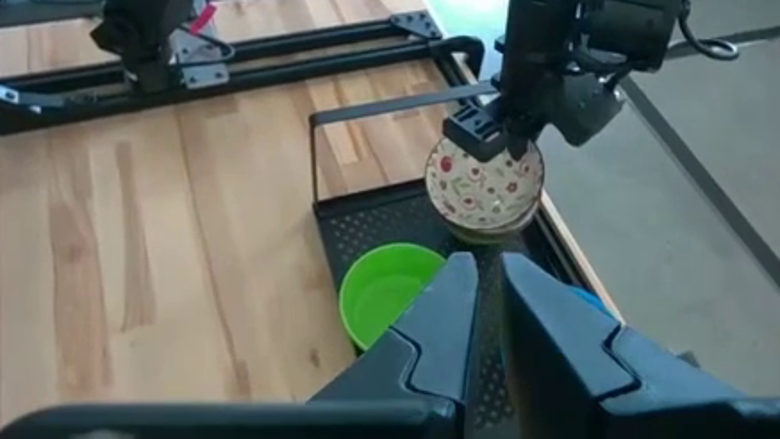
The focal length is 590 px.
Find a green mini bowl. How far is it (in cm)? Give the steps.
Location: (386, 279)
Edge pixels: (343, 322), (419, 247)
Apparent size = √((419 - 343)² + (322 - 247)²) = 107 px
Physical size ≈ 10.3 cm
Distance from the camera = focal length × physical size / apparent size = 590 × 10.3 / 107 = 56.8 cm
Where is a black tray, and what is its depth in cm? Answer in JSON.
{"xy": [366, 218], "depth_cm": 65.6}
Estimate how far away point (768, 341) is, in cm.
159.6
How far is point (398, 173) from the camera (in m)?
0.703
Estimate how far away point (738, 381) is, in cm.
150.9
